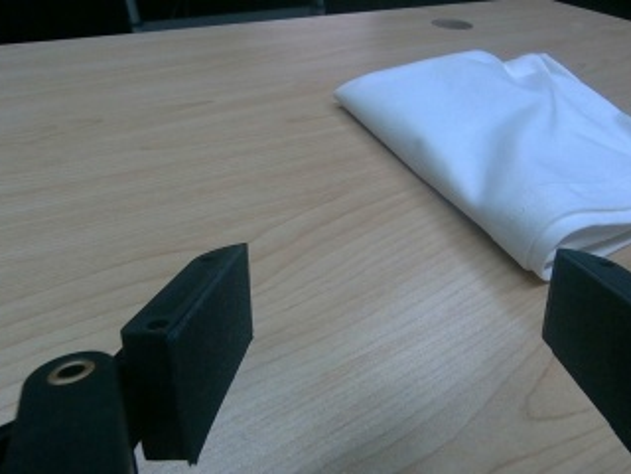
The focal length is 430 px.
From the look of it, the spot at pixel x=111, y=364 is 0.067 metres from the camera.
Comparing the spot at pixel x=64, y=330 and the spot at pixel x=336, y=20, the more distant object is the spot at pixel x=336, y=20.
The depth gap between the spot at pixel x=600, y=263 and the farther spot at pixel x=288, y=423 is 0.048 metres.
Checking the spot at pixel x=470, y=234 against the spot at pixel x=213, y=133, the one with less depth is the spot at pixel x=470, y=234.
